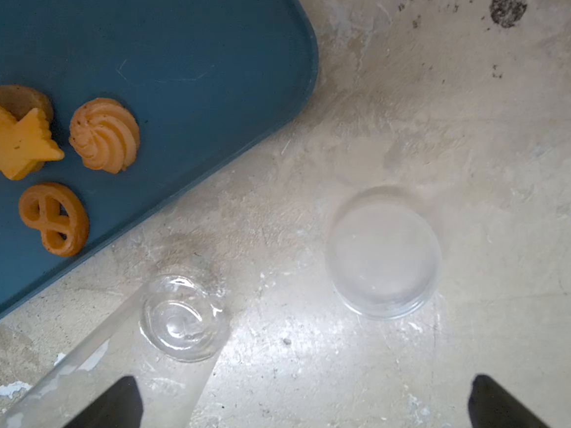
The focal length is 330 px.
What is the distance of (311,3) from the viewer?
18.0cm

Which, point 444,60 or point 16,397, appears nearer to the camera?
point 444,60

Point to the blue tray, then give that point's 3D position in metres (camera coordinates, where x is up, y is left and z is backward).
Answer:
(139, 16), at (0.107, 0.084, -0.194)

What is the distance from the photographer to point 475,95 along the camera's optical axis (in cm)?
17.3

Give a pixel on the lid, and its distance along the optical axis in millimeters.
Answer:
(385, 253), 195 millimeters

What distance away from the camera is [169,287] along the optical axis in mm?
223

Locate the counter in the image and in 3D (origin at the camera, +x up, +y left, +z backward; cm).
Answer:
(548, 169), at (2.3, -14.3, -17.3)

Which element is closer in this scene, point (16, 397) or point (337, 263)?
point (337, 263)

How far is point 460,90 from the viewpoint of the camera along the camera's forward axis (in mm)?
174

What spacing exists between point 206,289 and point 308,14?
166 mm

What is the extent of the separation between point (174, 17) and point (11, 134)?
0.11 meters

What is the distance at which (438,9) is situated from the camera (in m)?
0.17

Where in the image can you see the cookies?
[104, 136]

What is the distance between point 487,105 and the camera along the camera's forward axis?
0.17 metres

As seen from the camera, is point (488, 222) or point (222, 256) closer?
point (488, 222)

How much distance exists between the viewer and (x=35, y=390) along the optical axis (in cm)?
25.5

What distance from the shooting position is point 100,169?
0.20 meters

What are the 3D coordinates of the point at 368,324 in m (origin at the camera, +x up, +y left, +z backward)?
(-0.063, -0.052, -0.204)

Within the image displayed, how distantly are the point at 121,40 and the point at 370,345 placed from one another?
0.23 m

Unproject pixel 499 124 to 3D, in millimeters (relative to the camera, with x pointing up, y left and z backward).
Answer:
(46, -117, -174)

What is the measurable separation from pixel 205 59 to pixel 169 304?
0.15 m
